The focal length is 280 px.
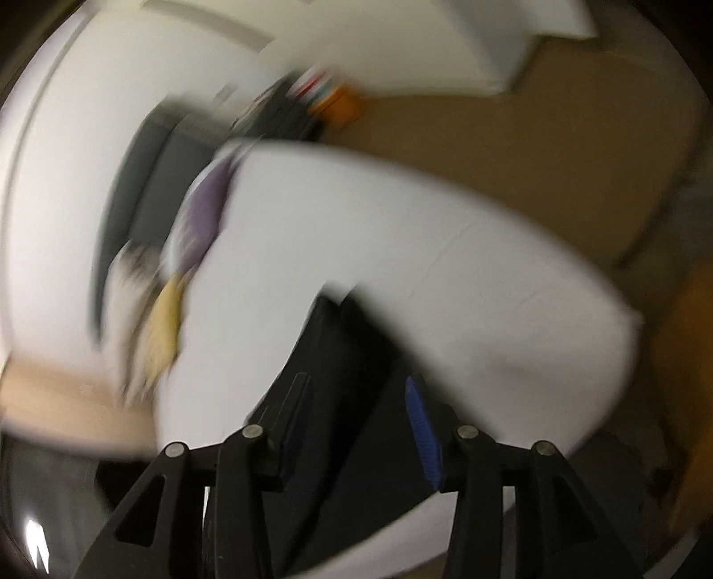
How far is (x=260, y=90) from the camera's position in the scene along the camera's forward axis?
150.4cm

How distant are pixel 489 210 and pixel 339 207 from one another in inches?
7.46

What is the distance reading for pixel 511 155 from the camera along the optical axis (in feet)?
2.367

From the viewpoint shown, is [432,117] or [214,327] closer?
[214,327]

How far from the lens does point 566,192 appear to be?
58.0 centimetres

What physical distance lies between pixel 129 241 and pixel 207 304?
5.115ft

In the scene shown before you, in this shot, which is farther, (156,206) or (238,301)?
(156,206)

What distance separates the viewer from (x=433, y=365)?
18.8 centimetres

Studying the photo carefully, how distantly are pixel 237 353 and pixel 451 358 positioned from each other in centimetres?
37.0

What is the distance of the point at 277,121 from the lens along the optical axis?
1386 mm

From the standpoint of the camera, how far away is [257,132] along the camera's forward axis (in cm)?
137.6

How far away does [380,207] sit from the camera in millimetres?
269

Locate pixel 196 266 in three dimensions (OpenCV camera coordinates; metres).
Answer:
(-0.618, -0.166, 0.937)

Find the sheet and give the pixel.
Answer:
(401, 232)

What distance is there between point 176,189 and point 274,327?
5.828 feet

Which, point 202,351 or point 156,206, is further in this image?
point 156,206

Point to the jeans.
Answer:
[343,356]

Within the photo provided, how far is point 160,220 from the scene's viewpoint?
4.902 feet

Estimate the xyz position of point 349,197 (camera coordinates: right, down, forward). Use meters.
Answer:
(-0.007, -0.133, 0.313)
